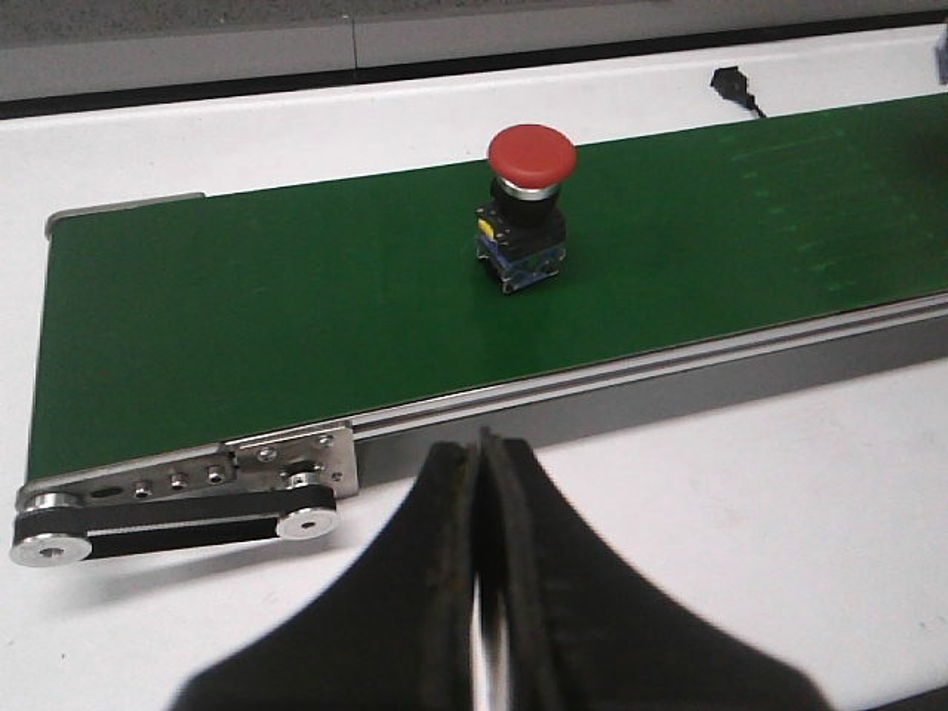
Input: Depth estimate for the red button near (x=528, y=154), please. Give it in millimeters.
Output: 308 mm.
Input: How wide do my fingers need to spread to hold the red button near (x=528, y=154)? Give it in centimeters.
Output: 3.6 cm.
